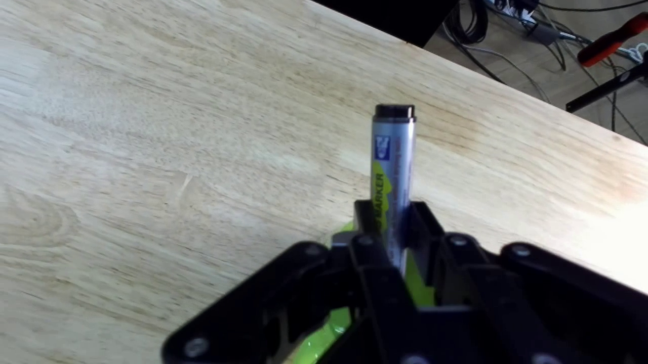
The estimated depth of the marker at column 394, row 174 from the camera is 16.0 cm.
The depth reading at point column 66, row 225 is 25.7 cm.
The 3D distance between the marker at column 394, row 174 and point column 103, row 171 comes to 22.0 cm.
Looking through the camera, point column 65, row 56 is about 28.2 cm away.
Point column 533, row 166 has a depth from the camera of 34.3 cm.
